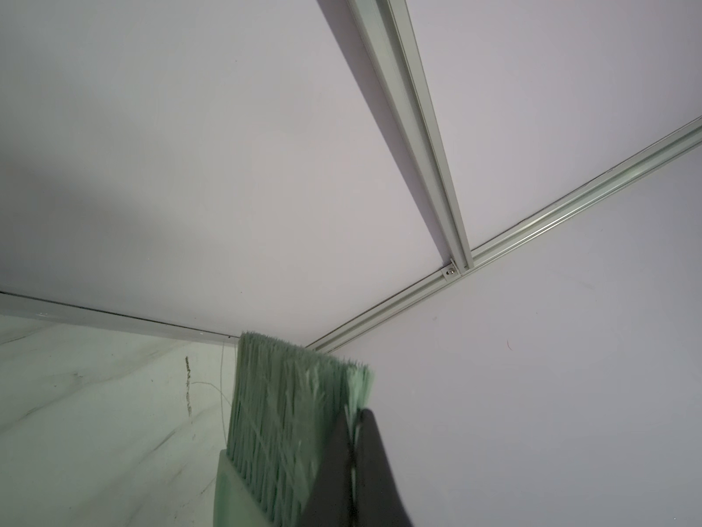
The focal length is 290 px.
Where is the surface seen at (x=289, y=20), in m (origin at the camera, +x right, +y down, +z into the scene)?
(-0.040, -0.148, 0.192)

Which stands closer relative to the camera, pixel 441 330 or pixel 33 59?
pixel 33 59

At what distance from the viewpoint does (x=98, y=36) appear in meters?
0.169

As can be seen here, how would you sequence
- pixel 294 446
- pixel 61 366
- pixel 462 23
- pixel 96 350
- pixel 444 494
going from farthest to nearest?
1. pixel 444 494
2. pixel 96 350
3. pixel 61 366
4. pixel 462 23
5. pixel 294 446

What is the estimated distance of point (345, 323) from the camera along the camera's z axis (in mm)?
670

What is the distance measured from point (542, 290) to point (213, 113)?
0.576m

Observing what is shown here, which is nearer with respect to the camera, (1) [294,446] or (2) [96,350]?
(1) [294,446]

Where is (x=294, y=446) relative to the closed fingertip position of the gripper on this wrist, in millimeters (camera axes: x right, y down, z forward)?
(-21, 10, 11)

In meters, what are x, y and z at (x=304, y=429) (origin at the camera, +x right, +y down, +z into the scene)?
(-0.016, 0.053, 0.102)

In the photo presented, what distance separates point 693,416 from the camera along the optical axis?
1.353 ft

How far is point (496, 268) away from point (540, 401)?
22.9 cm

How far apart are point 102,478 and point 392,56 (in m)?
0.408

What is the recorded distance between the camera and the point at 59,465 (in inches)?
9.77

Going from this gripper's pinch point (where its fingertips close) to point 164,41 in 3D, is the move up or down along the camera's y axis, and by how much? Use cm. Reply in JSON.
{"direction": "up", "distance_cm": 17.6}

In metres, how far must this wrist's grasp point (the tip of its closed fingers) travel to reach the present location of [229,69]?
0.221

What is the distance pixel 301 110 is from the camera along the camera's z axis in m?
0.241

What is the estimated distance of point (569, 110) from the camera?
0.351 m

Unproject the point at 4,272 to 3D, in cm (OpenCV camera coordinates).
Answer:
(-30.5, 0.7, 26.6)

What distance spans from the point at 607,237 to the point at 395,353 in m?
0.441

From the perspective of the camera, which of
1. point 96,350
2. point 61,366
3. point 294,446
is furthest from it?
point 96,350

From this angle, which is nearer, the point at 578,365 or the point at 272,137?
the point at 272,137

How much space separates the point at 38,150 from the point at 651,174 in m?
0.816

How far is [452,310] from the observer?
60.1 cm

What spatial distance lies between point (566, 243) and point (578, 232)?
0.028 metres

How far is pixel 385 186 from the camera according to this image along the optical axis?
34.9cm

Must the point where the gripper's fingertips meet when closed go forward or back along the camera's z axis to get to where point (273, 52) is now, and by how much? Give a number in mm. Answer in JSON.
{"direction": "forward", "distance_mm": 108}

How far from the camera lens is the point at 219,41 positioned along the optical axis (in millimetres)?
188
